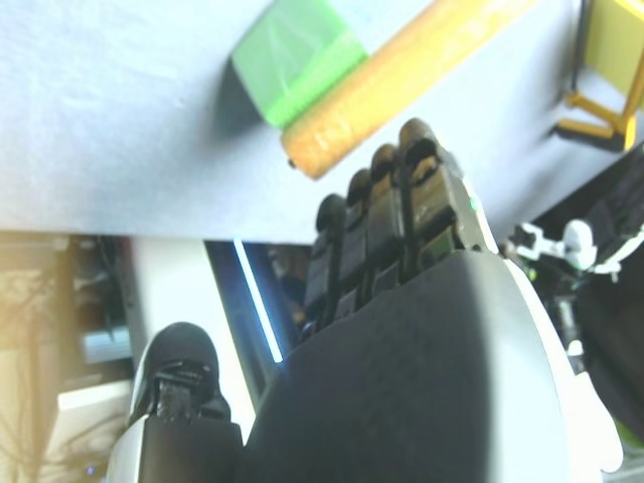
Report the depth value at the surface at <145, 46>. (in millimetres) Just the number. 167
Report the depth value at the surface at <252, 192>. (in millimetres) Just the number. 288
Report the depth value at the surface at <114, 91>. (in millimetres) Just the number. 176
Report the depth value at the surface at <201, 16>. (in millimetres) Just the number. 168
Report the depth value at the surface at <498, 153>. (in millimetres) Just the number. 443
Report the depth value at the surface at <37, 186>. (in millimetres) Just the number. 195
